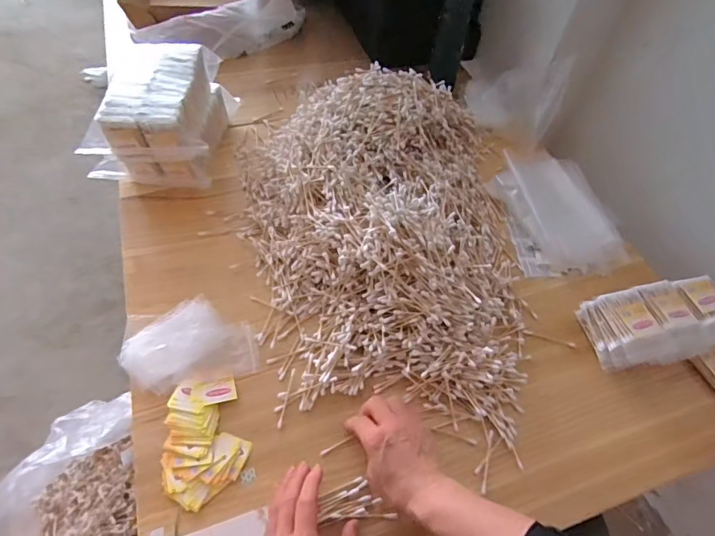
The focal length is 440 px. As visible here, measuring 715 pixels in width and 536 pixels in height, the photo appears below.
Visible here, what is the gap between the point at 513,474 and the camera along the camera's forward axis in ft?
1.582

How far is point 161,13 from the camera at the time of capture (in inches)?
36.17

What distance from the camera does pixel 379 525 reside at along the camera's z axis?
0.450 m

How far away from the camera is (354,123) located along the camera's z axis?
695mm

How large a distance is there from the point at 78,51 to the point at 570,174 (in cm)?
205.1

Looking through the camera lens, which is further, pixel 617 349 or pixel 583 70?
pixel 583 70

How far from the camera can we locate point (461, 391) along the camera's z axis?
518 millimetres

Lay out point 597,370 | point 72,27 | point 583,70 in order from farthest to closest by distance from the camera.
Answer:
point 72,27 → point 583,70 → point 597,370

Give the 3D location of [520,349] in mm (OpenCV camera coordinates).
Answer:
(208, 105, 567)

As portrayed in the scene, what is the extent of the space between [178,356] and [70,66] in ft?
6.009

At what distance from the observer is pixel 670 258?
0.811m

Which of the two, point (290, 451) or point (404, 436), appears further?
point (290, 451)

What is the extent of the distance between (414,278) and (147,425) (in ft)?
1.152

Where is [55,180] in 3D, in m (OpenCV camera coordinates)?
(-0.995, -0.290, 1.462)

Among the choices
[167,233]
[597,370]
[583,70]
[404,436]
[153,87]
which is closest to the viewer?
[404,436]

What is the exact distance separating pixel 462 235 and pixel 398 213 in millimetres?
114

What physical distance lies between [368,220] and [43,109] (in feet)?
5.211

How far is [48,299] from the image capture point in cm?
111.8

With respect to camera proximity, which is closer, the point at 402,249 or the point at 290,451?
the point at 290,451

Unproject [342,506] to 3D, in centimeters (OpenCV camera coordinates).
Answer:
(-1.6, 24.4, 45.3)

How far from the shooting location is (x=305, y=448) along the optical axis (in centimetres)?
49.0

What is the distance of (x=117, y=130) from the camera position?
59.8cm

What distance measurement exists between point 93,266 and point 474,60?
43.01 inches
